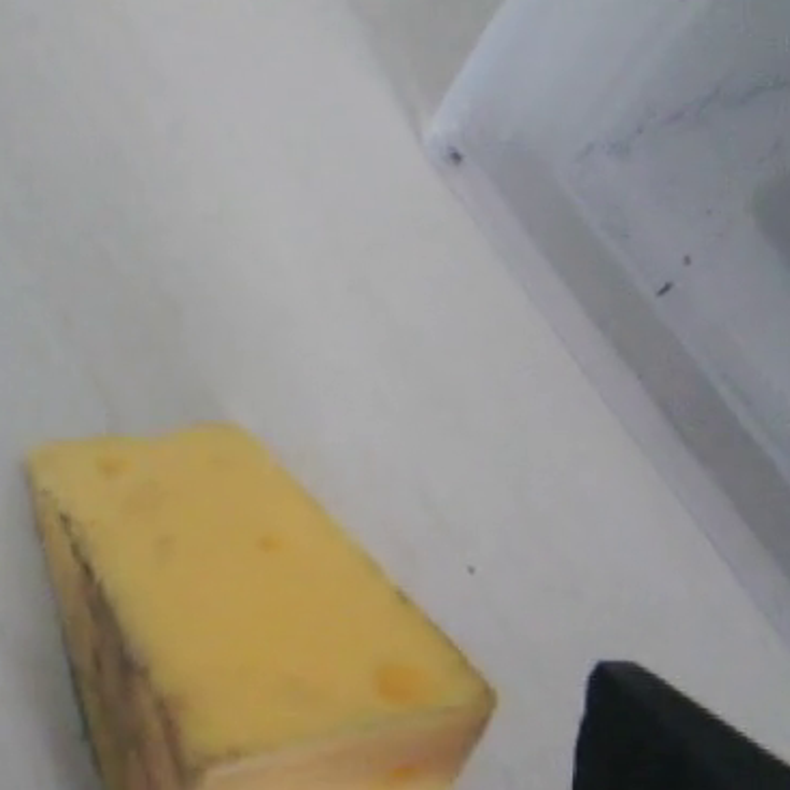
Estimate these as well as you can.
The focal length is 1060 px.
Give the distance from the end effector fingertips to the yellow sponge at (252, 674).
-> 14 millimetres
